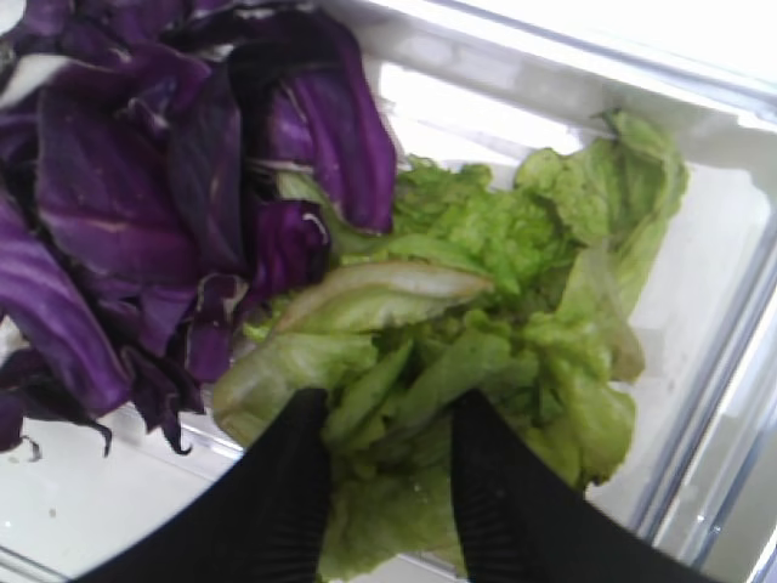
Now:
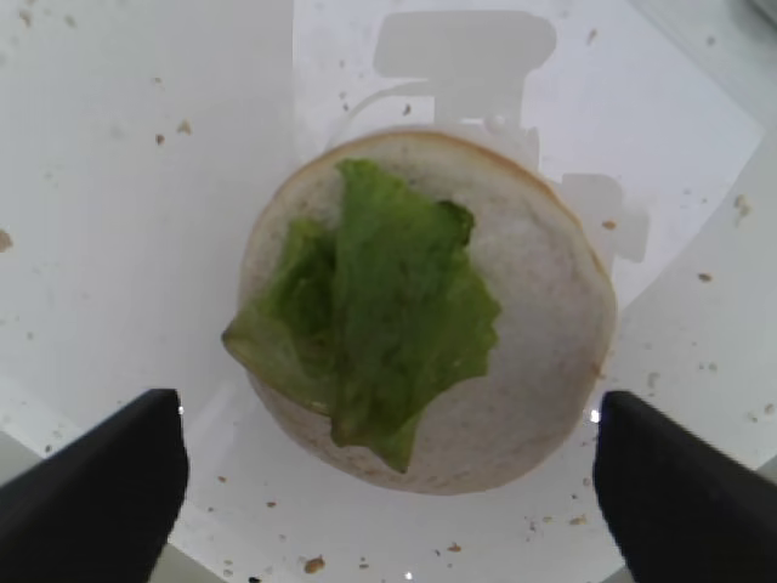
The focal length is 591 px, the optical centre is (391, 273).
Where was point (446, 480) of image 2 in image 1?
out of view
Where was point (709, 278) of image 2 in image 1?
out of view
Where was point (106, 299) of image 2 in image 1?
out of view
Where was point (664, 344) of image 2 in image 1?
out of view
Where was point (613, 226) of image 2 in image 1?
out of view
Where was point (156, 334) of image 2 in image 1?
out of view
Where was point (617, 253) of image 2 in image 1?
out of view
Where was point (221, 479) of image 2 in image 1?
out of view
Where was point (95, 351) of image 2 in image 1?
out of view
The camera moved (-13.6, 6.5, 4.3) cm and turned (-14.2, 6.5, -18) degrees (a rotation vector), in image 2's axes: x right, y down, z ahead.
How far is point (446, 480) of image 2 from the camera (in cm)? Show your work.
Same point in image 1: out of view, so can't triangulate
Estimated depth ≈ 16.2 cm
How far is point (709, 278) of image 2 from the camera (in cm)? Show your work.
Same point in image 1: out of view, so can't triangulate
Estimated depth ≈ 14.7 cm
